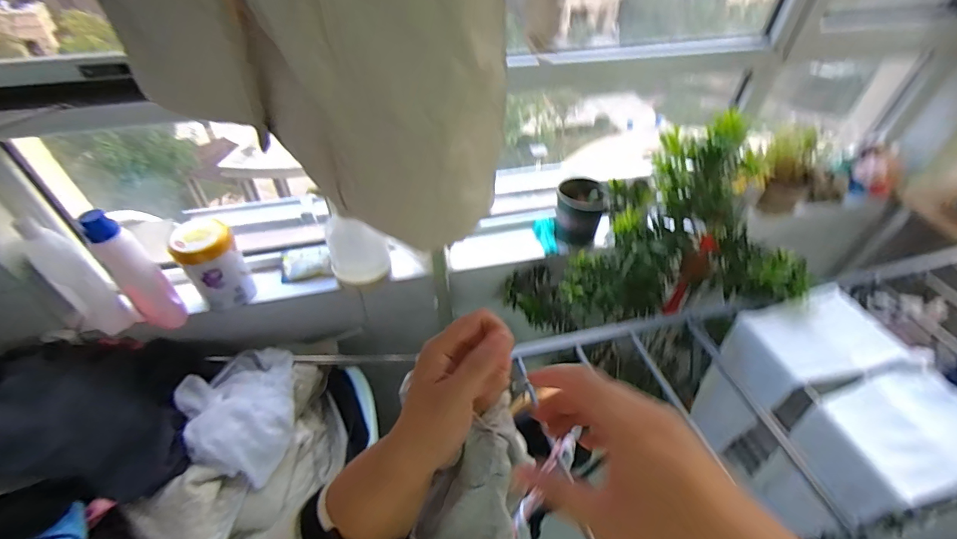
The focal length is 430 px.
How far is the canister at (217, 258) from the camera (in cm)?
106.2
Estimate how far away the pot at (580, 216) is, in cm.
125.9
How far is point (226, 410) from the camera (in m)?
0.946
